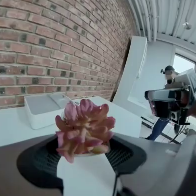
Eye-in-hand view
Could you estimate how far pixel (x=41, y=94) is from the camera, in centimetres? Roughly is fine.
40 centimetres

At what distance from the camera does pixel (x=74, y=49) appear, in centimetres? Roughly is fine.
48 centimetres

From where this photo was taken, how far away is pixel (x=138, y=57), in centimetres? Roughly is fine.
116 centimetres

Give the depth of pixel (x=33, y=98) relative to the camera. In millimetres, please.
321 millimetres

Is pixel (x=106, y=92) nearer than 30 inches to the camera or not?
no

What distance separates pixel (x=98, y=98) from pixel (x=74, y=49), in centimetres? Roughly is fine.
63 centimetres

